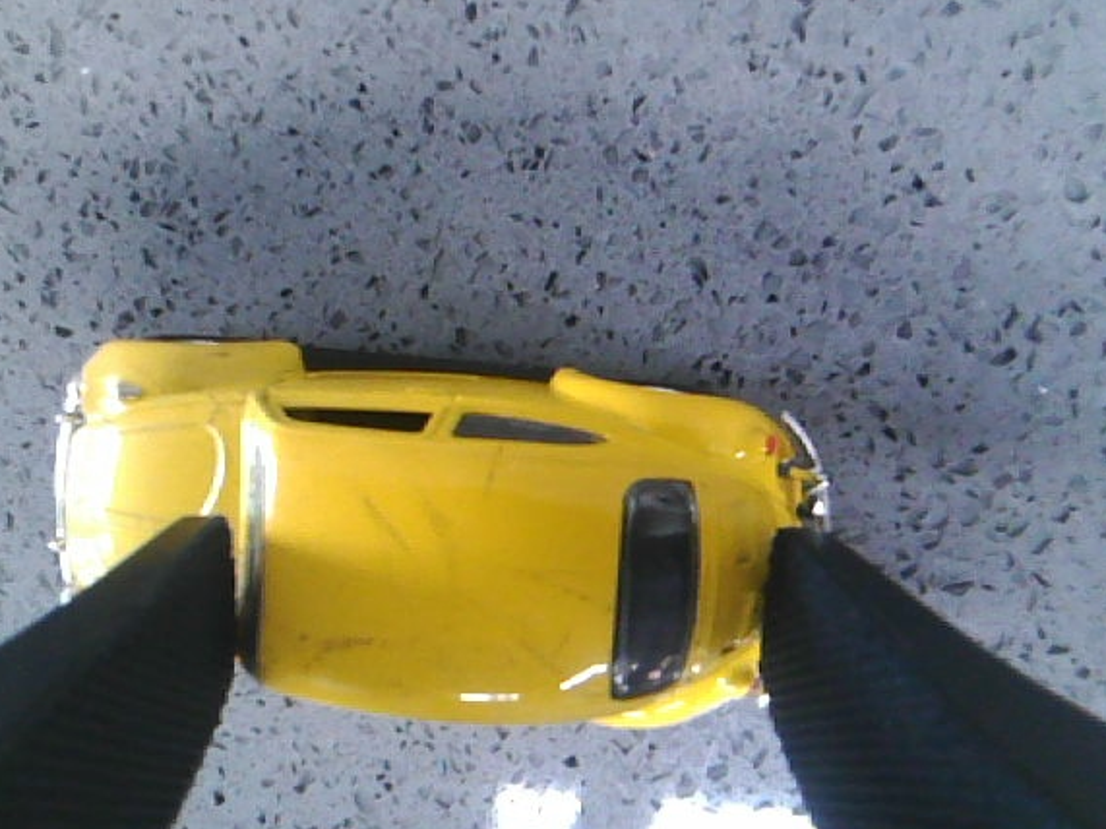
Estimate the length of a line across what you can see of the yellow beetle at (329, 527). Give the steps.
Actual size: about 8.8 cm
Edge pixels: (57, 500), (765, 571)
Size in pixels = sqrt((765 - 57)^2 + (571 - 500)^2) = 712 px
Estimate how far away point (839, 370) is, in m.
0.139
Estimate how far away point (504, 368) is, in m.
0.146
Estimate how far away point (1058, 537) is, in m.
0.136
